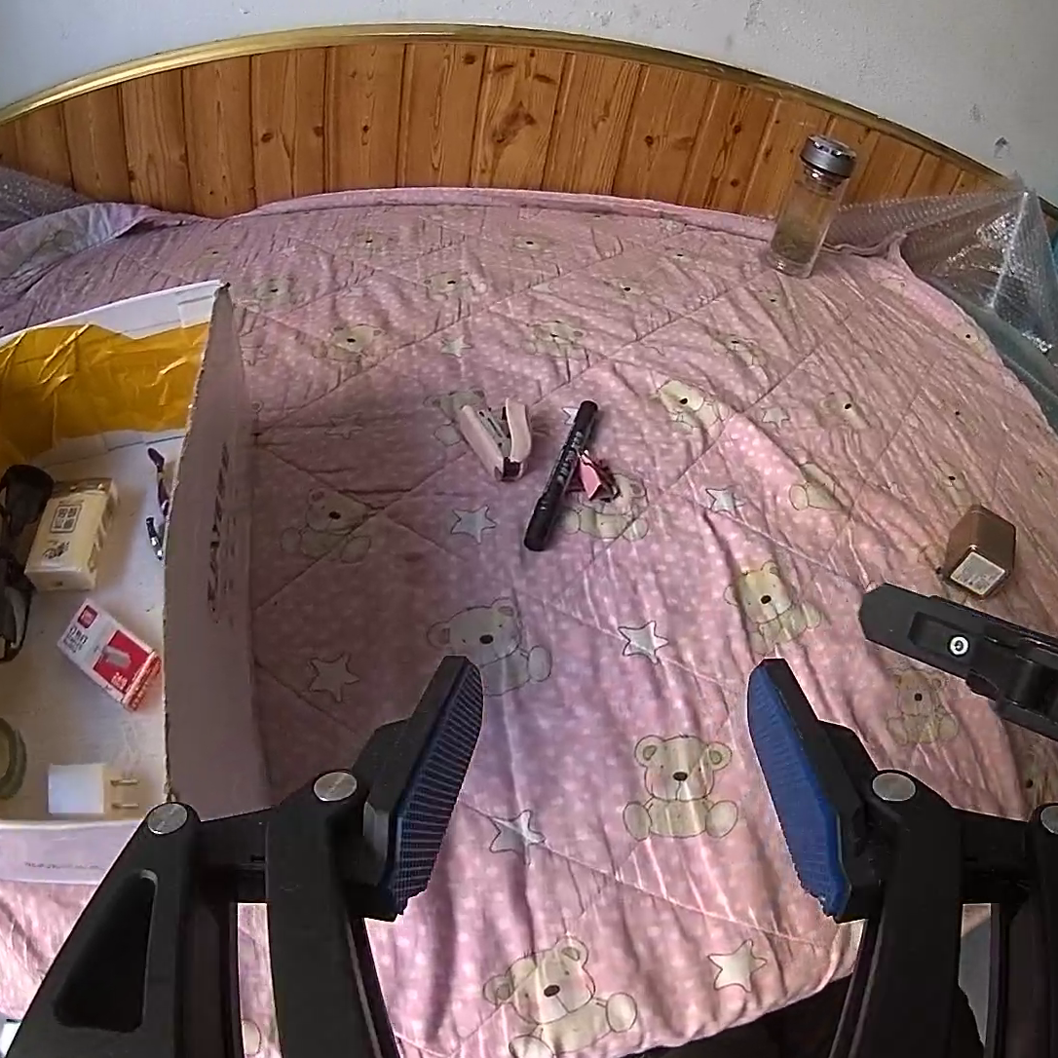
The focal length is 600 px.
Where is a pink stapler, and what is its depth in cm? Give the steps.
Location: (498, 436)
Edge pixels: (469, 445), (531, 437)
Apparent size = sqrt((531 - 469)^2 + (445 - 437)^2) = 63 px
Physical size: about 4.2 cm
Distance = focal length * physical size / apparent size = 600 * 4.2 / 63 = 40.0 cm
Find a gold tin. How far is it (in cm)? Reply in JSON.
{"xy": [983, 553], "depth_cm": 38.6}
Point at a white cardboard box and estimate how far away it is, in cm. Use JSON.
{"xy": [210, 537], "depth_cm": 22.4}
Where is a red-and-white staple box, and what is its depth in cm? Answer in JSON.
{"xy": [108, 654], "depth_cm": 23.3}
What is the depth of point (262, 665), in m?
0.274
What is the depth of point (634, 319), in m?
0.543
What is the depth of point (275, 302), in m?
0.464
